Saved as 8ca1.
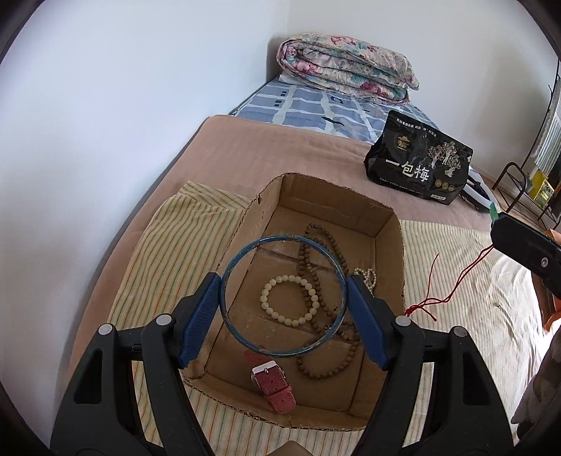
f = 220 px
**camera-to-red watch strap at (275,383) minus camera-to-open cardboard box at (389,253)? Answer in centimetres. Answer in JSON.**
{"value_cm": -11.9}

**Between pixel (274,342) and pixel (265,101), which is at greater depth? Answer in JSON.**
{"value": "pixel (265,101)"}

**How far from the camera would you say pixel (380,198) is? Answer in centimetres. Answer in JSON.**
{"value_cm": 37.6}

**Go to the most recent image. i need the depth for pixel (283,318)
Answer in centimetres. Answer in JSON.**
{"value_cm": 21.0}

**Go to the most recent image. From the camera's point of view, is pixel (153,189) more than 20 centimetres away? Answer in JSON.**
{"value": true}

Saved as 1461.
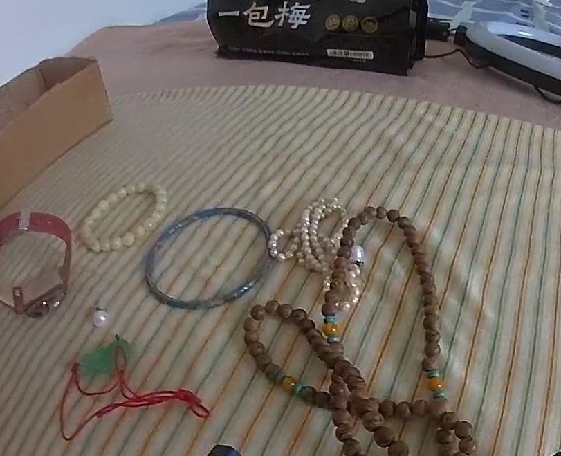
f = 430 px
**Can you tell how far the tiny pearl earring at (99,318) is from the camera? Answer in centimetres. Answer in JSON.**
{"value_cm": 20.2}

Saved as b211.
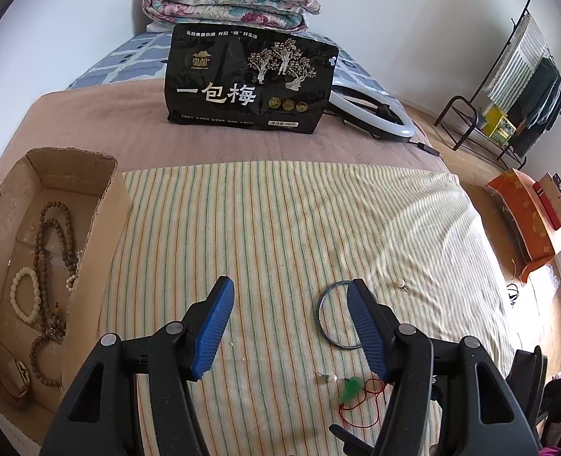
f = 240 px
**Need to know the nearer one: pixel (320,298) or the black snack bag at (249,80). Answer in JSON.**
{"value": "pixel (320,298)"}

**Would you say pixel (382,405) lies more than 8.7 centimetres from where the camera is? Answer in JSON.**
{"value": true}

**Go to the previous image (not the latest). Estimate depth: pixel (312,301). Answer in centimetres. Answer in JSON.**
{"value_cm": 19.5}

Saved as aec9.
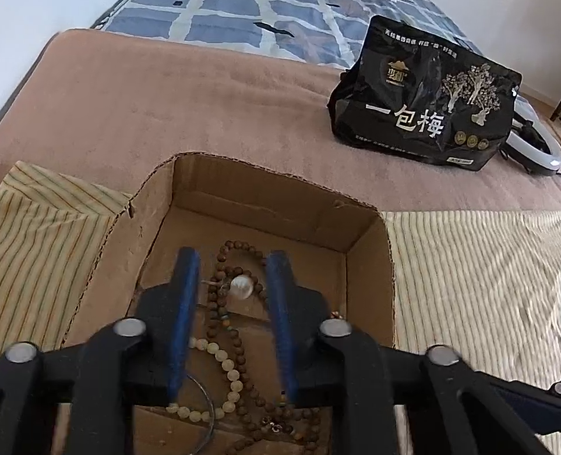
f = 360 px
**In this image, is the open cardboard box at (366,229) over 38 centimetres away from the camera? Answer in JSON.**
{"value": false}

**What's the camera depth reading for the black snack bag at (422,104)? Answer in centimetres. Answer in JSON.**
{"value_cm": 37.5}

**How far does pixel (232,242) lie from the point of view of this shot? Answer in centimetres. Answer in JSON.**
{"value_cm": 26.3}

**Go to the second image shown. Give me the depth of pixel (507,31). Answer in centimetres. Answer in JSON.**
{"value_cm": 47.1}

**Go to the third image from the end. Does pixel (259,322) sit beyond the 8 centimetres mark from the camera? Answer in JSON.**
{"value": true}

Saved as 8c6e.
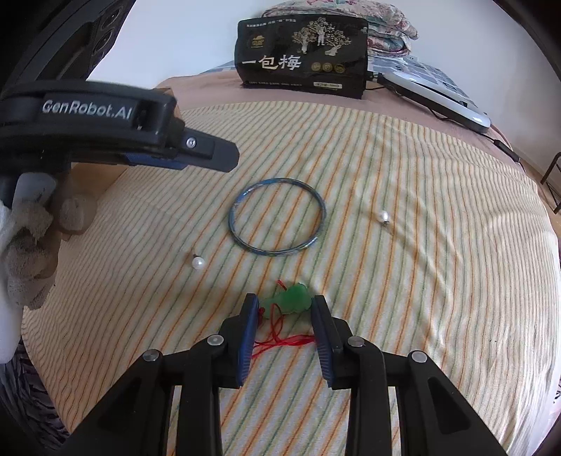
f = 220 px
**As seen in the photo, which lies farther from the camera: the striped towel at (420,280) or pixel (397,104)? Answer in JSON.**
{"value": "pixel (397,104)"}

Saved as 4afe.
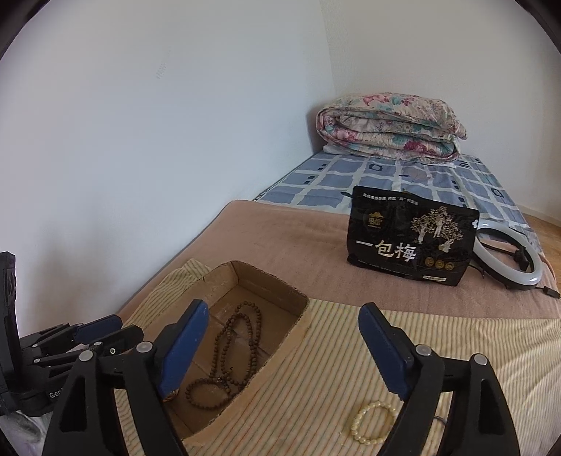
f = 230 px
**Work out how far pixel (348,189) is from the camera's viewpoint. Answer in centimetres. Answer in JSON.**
{"value_cm": 71.7}

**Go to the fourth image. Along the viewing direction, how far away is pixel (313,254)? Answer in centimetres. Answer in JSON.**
{"value_cm": 29.7}

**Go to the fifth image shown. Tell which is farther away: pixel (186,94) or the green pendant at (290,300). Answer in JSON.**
{"value": "pixel (186,94)"}

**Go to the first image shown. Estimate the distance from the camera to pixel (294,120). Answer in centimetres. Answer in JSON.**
{"value_cm": 58.4}

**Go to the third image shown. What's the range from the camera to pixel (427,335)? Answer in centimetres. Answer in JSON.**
{"value_cm": 21.6}

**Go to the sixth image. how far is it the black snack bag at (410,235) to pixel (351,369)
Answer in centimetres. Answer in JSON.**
{"value_cm": 23.7}

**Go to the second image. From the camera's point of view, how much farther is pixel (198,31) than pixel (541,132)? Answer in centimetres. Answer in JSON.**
{"value_cm": 31.7}

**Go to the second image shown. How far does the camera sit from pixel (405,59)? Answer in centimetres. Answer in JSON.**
{"value_cm": 38.2}

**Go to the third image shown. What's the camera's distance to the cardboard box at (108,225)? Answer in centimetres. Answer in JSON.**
{"value_cm": 16.1}

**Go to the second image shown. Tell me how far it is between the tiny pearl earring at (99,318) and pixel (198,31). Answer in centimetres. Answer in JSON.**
{"value_cm": 53.2}

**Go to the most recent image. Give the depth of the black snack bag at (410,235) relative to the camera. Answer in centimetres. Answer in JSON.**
{"value_cm": 33.8}

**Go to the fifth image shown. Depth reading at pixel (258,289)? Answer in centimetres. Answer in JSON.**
{"value_cm": 12.9}

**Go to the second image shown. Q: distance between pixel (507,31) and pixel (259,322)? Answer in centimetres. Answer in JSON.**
{"value_cm": 51.4}

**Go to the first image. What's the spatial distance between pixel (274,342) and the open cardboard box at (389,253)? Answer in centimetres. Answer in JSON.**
{"value_cm": 17.1}

